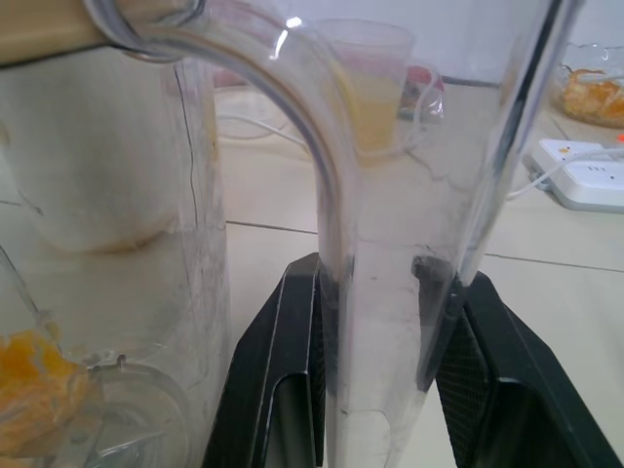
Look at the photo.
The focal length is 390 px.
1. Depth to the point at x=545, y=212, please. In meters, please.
0.318 meters.
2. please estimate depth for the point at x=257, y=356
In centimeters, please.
6.1 centimeters.
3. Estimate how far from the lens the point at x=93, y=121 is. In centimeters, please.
12.6 centimeters.
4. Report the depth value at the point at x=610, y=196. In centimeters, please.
31.9 centimeters.
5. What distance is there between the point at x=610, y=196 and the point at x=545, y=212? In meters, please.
0.058 meters.
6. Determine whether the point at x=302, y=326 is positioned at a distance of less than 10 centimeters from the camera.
Yep.
